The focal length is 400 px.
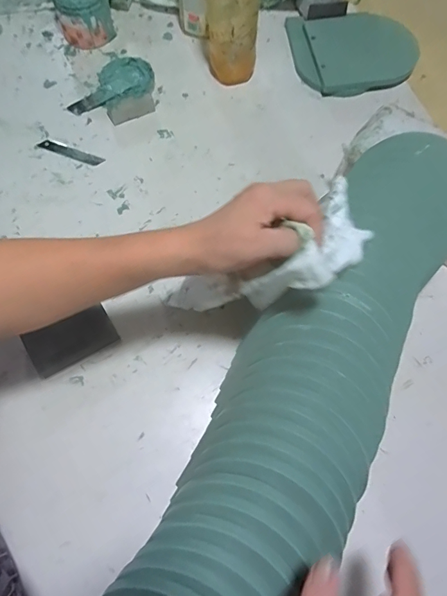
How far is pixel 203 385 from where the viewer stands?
1.562ft

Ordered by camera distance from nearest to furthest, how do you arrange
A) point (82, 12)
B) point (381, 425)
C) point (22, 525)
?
point (381, 425)
point (22, 525)
point (82, 12)

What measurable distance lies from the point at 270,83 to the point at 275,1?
0.185m

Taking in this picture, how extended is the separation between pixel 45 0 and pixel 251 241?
0.683m

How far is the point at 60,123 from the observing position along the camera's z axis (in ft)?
2.039

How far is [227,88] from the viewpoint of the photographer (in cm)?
65.8

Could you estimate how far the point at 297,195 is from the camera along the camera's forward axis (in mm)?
338

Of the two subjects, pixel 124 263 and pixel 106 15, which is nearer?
pixel 124 263

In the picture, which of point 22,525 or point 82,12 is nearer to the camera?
point 22,525

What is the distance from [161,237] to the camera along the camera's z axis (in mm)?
328

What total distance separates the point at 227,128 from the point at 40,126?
28.4 centimetres

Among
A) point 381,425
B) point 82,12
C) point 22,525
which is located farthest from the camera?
point 82,12

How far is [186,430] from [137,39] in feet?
2.112

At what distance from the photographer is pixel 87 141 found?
61.3 centimetres

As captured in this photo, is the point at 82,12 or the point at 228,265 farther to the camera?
the point at 82,12

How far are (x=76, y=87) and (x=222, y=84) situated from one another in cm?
23.2

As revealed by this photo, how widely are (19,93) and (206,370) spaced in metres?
0.534

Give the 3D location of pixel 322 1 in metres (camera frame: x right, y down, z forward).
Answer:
(0.166, -0.497, 0.693)

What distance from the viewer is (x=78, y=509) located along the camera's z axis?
1.390ft

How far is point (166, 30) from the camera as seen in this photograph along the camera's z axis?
27.78 inches

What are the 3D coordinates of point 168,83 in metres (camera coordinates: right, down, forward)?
(-0.089, -0.346, 0.663)

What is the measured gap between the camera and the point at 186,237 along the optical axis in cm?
32.6

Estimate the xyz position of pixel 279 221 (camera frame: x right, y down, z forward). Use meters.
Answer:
(0.045, -0.061, 0.323)
